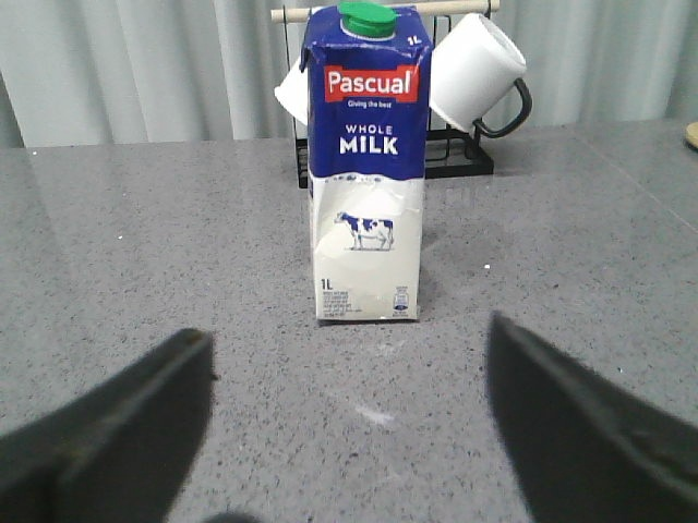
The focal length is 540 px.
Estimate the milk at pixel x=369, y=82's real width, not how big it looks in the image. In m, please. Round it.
0.07

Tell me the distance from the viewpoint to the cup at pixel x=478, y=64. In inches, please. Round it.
21

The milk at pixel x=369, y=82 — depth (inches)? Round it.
12

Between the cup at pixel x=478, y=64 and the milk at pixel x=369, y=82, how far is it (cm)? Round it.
26

